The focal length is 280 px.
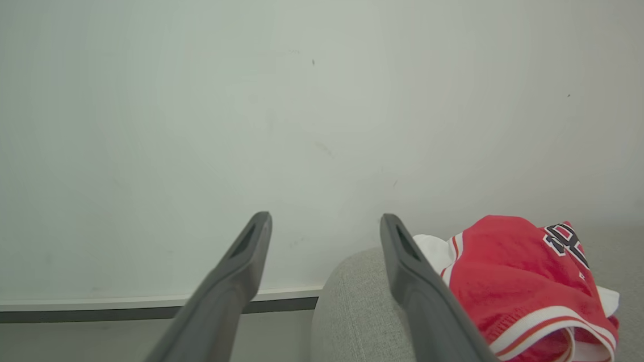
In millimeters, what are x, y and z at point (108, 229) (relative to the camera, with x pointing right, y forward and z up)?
(-456, 586, -103)

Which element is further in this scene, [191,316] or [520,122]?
[520,122]

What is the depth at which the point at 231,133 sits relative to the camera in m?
0.540

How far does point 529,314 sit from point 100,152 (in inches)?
26.77

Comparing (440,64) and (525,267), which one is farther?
(440,64)

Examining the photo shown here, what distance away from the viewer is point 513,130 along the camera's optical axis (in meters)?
0.581

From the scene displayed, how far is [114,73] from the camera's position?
1.607 ft

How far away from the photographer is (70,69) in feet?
1.579

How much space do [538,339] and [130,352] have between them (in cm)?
76.0

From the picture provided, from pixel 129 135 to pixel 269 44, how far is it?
1.010 ft

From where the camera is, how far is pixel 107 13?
46.0 centimetres

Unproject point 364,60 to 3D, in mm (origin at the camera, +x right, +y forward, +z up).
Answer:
(77, 516, 216)

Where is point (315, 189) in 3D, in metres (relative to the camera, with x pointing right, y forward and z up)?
(-0.015, 0.594, -0.018)

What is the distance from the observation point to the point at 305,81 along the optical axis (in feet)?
1.707

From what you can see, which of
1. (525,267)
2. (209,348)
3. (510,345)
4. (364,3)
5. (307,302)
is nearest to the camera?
(209,348)

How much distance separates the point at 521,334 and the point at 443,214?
1.651ft

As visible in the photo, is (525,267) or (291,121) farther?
(291,121)

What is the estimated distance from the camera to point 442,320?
6.1cm

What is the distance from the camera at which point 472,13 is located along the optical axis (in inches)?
19.67

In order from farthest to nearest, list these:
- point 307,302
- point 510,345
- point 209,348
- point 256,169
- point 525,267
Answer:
point 307,302 → point 256,169 → point 525,267 → point 510,345 → point 209,348

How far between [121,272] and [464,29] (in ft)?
2.868

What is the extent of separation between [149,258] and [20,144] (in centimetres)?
31.7

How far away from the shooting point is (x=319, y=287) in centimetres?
68.6
